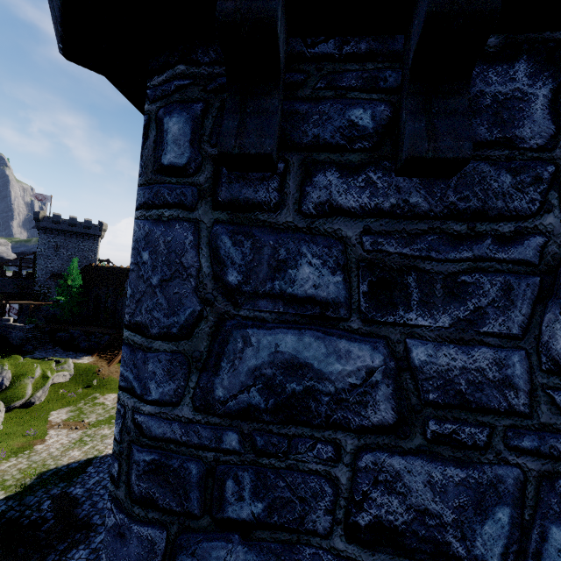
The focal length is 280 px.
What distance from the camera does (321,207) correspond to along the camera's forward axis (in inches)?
65.2

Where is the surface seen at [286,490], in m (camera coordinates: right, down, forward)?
(0.03, 1.22, 1.62)

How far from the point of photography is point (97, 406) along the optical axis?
2525 cm

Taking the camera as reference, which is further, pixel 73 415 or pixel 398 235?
pixel 73 415

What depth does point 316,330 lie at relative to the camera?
164 centimetres

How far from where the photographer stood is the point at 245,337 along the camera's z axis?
5.52ft

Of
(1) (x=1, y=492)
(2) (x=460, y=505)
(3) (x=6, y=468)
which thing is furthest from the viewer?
(3) (x=6, y=468)

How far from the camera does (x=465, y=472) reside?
151 centimetres

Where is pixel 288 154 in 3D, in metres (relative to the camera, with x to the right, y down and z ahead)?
(0.05, -0.76, 1.69)

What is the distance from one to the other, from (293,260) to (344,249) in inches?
11.9

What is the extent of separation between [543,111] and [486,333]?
4.09ft

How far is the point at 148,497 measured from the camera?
1.72 meters

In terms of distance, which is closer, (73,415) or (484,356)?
(484,356)

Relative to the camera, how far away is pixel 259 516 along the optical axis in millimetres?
1638

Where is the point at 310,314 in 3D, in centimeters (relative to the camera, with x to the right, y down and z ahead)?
(18, 20, 164)

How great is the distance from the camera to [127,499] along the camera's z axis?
70.0 inches

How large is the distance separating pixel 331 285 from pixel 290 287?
241mm

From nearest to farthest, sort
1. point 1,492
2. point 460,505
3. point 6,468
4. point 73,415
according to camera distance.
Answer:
point 460,505, point 1,492, point 6,468, point 73,415

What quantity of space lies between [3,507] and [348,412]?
21.6 m

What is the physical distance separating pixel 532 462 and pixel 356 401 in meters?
0.94

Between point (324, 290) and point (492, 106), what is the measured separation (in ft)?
4.53

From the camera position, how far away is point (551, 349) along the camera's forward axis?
148cm

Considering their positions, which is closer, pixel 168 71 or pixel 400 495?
pixel 400 495
